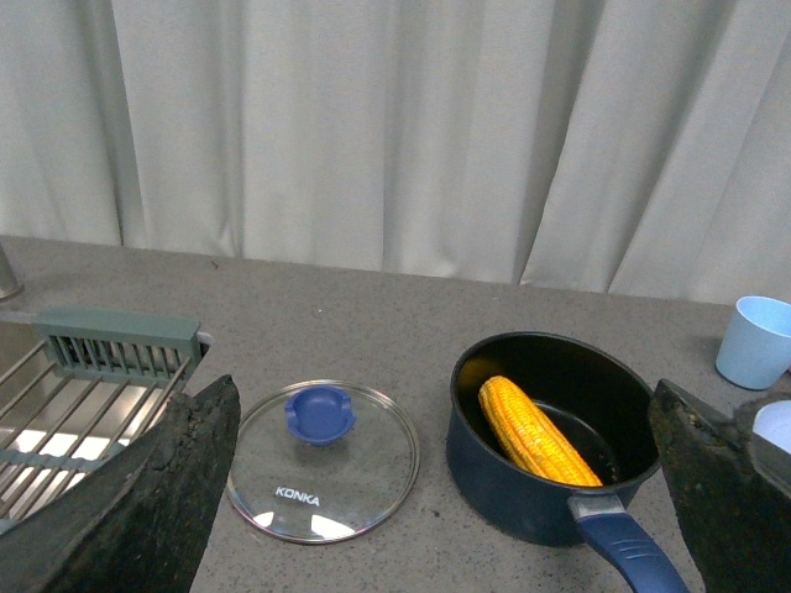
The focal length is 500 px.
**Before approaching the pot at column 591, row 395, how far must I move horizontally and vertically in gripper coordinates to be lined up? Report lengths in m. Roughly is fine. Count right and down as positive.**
(+0.17, +0.24)

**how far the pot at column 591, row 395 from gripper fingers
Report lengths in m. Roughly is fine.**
0.40

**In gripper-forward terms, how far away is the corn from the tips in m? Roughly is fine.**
0.20

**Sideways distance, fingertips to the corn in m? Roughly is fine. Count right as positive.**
+0.10

